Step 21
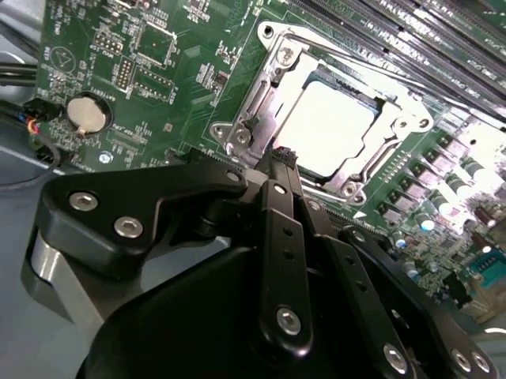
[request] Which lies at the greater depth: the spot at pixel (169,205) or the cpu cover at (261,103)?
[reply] the cpu cover at (261,103)
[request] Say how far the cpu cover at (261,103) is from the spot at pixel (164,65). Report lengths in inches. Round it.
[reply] 2 inches
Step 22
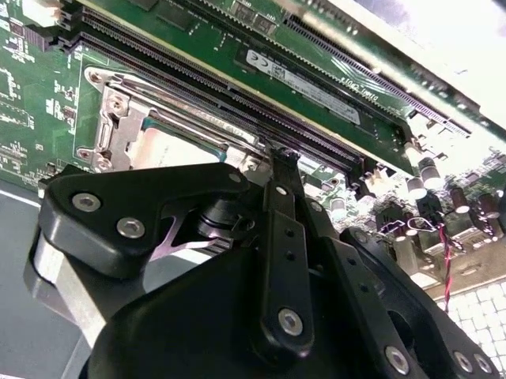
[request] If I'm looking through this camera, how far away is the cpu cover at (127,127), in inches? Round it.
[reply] 6 inches
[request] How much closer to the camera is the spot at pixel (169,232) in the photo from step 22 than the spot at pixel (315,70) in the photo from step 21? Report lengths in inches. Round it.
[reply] 2 inches
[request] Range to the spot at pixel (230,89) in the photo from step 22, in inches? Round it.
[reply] 5 inches
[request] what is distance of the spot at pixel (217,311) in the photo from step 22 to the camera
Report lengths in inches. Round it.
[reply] 3 inches
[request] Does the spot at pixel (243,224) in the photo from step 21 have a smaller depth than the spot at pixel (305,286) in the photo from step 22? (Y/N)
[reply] N
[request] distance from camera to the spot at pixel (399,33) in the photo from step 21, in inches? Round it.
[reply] 6 inches
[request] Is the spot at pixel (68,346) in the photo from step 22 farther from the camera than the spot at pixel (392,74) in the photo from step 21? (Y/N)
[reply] Y
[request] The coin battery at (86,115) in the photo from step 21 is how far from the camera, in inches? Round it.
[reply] 6 inches
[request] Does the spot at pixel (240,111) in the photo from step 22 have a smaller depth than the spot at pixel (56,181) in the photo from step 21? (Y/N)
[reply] N
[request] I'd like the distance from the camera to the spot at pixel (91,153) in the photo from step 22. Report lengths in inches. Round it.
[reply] 7 inches
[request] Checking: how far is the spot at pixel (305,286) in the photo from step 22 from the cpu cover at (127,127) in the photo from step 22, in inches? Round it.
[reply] 5 inches
